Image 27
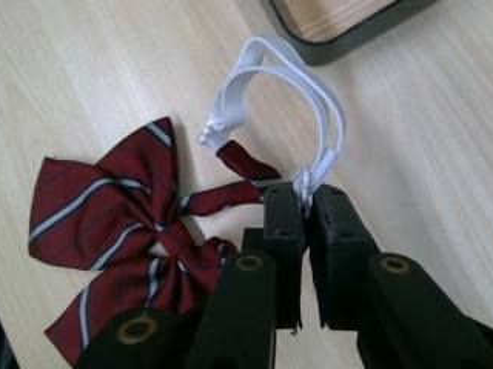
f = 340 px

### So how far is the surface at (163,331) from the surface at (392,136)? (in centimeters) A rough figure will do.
16 centimetres

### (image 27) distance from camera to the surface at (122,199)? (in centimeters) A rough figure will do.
18 centimetres

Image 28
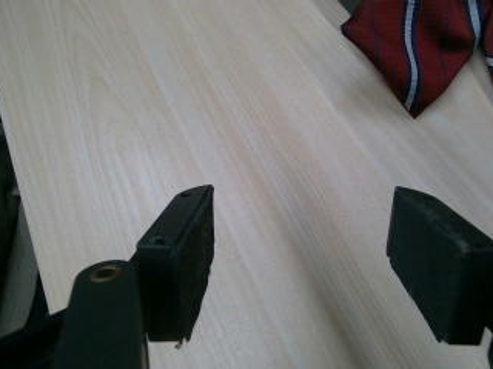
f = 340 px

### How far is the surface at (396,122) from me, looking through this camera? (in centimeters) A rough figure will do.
17 centimetres

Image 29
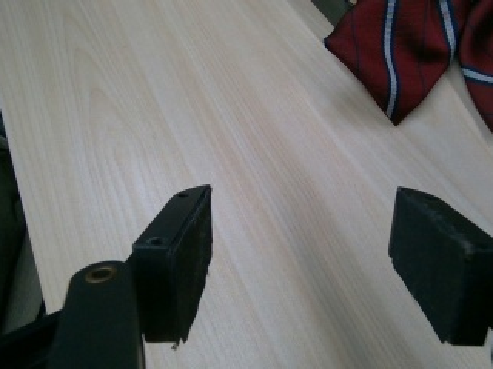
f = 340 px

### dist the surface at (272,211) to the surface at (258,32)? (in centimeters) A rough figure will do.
12 centimetres

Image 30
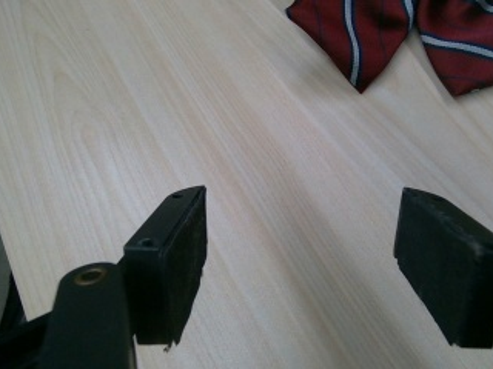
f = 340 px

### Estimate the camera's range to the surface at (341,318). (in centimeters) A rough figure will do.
15 centimetres

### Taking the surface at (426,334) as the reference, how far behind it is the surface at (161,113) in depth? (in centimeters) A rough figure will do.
6 centimetres

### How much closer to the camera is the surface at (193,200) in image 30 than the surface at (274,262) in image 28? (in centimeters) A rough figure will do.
7 centimetres

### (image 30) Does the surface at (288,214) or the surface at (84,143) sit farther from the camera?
The surface at (84,143)

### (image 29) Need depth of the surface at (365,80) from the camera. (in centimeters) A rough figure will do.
17 centimetres

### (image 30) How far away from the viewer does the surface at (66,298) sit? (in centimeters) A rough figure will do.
6 centimetres

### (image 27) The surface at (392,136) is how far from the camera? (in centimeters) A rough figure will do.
18 centimetres

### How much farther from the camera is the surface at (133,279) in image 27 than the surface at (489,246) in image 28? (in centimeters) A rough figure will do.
12 centimetres

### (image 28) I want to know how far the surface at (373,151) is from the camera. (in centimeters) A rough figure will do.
17 centimetres

